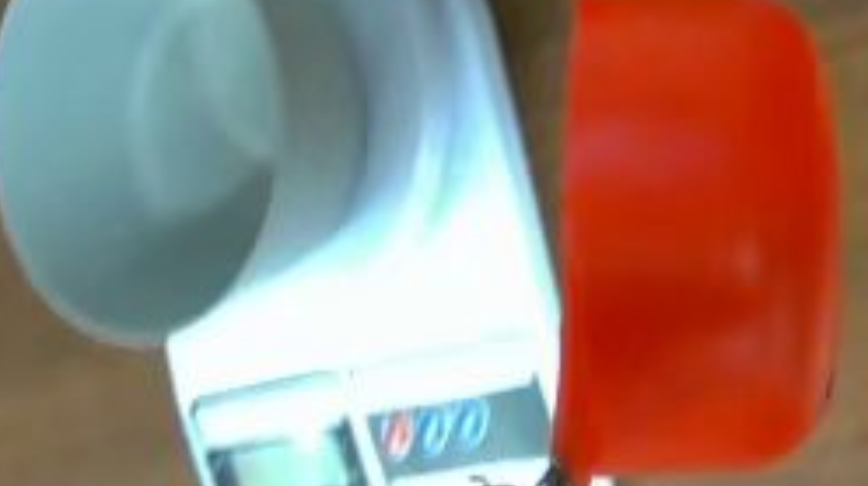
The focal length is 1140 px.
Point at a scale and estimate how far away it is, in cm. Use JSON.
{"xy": [362, 372], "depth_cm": 35.3}
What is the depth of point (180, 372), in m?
0.391
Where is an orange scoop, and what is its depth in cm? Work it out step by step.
Position in the image: (698, 155)
Edge pixels: (561, 229), (838, 234)
Size in the image = sqrt((838 - 561)^2 + (234 - 229)^2) = 277 px
True size: about 2.4 cm
Distance from the camera = focal length * true size / size in the image = 1140 * 2.4 / 277 = 9.9 cm
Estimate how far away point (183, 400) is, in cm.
39.2
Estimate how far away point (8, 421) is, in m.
0.475
